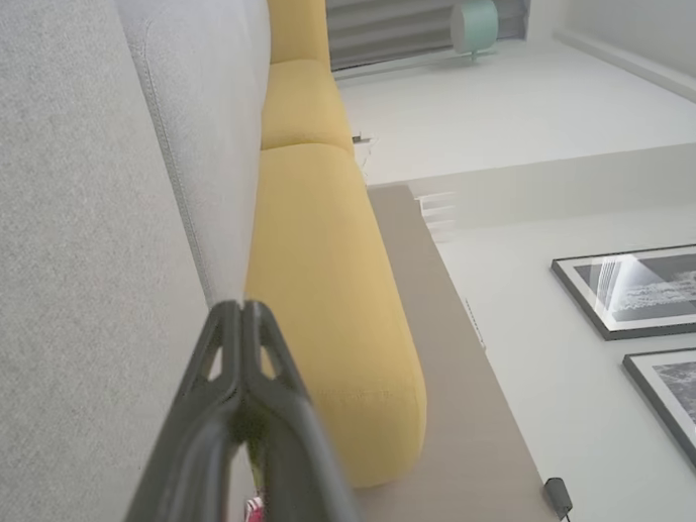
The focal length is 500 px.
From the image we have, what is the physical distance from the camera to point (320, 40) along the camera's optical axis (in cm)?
273.1

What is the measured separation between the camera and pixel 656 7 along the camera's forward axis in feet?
9.614

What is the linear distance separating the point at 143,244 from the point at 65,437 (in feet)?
0.517

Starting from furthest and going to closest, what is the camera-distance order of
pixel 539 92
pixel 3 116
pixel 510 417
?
pixel 539 92 → pixel 510 417 → pixel 3 116

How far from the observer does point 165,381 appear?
34.4 cm

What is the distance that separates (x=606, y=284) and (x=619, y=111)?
1057mm

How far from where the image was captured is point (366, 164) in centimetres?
231.4

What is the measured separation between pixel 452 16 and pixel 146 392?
11.390 feet

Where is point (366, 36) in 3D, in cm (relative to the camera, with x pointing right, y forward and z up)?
(11.7, 358.8, 157.1)

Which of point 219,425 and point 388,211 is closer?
point 219,425

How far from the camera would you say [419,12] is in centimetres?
356.0

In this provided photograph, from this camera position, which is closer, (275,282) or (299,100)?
(275,282)

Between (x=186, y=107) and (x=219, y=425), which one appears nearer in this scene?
(x=219, y=425)

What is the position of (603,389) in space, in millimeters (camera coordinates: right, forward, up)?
(709, 1556, -365)

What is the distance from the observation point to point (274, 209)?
1.357 m

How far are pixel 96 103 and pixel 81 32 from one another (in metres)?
0.045

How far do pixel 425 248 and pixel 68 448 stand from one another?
5.182ft

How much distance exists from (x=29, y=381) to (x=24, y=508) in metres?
0.054

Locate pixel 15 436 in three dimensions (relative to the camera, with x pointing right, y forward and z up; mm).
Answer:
(-138, 181, -75)

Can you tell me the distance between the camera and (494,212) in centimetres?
227.3

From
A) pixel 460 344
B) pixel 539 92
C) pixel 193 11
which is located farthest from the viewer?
pixel 539 92

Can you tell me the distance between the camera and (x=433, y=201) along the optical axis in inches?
86.37

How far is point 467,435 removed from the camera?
1.138 metres
